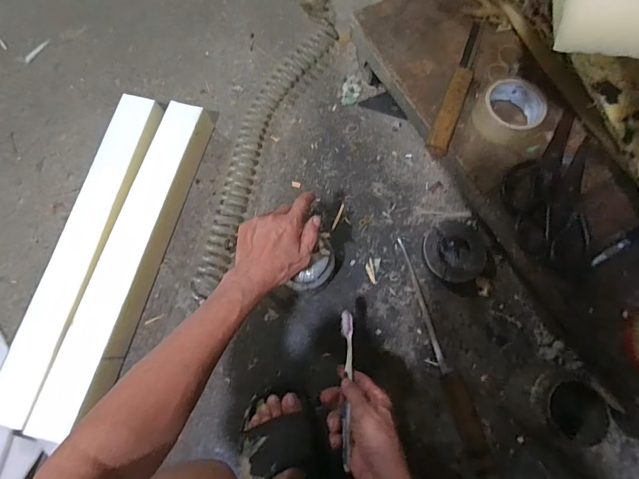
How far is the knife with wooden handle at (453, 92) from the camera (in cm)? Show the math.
Opposite edges: (481, 25), (432, 156)
Real size across the line of sight: about 22.6 cm
Size in pixels = sqrt((481 - 432)^2 + (156 - 25)^2) = 140 px
Focal length: about 390 px
Depth = focal length * real size / size in pixels = 390 * 22.6 / 140 = 63.0 cm
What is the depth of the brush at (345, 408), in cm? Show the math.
Opposite edges: (346, 309), (346, 472)
Real size across the line of sight: about 21.8 cm
Size in pixels = 472 - 309 = 163 px
Depth = focal length * real size / size in pixels = 390 * 21.8 / 163 = 52.2 cm
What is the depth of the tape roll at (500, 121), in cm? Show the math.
Opposite edges: (471, 113), (548, 113)
Real size across the line of sight: about 11.6 cm
Size in pixels = 548 - 471 = 77 px
Depth = focal length * real size / size in pixels = 390 * 11.6 / 77 = 58.8 cm
